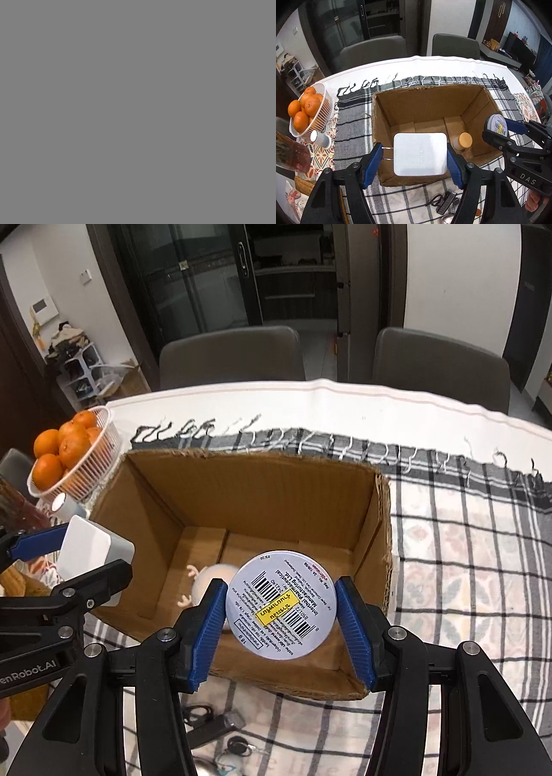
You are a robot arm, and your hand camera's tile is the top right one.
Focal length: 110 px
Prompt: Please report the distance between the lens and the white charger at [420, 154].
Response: about 0.097 meters

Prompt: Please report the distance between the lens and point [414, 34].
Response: about 1.169 meters

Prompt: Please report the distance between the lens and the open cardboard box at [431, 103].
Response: about 0.222 meters

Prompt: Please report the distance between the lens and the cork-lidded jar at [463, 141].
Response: about 0.228 meters

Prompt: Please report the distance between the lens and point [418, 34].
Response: about 1.149 meters

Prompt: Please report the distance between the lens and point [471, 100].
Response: about 0.236 meters

